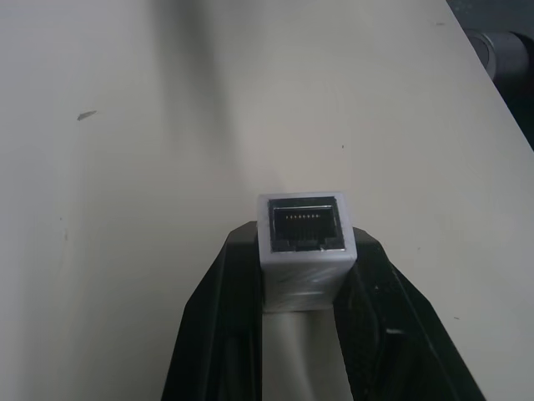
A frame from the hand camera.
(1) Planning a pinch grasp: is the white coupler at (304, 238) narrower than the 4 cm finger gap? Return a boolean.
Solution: True
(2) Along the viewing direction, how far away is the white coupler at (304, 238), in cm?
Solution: 7.1
